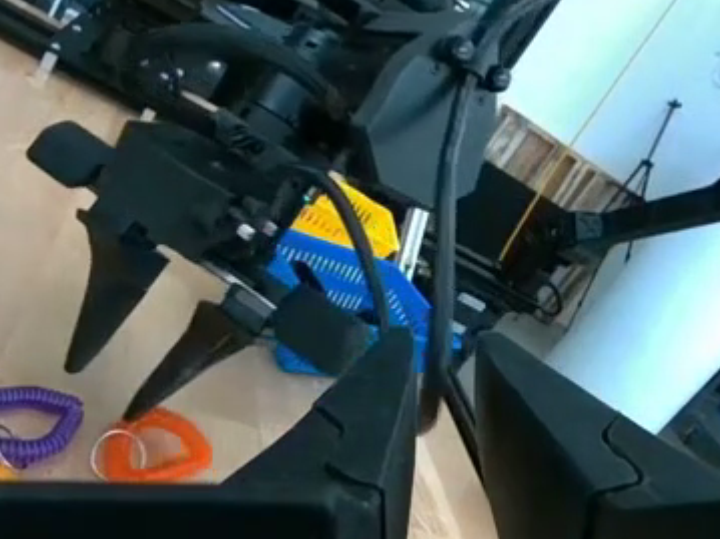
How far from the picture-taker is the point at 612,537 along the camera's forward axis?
5.6 cm

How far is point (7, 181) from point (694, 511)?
490 mm

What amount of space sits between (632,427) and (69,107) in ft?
2.051

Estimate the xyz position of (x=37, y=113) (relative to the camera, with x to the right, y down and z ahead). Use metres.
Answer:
(-0.271, -0.132, 0.546)

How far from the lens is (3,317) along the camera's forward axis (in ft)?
1.113

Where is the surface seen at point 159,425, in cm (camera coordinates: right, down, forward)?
(-10.1, 7.9, 33.4)

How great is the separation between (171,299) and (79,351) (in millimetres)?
134

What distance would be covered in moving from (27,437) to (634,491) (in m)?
0.284

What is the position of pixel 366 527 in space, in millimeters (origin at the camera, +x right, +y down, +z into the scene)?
(0, 19, 47)

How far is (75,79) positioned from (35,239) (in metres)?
0.319

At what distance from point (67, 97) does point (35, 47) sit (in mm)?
79

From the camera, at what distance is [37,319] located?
0.349m

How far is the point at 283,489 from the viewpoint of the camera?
37 mm

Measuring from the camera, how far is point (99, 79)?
26.67 inches

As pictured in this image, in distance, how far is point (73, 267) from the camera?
1.331ft

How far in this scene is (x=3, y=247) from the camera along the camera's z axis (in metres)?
0.387

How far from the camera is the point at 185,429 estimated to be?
0.339 meters

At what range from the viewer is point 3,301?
1.148 ft
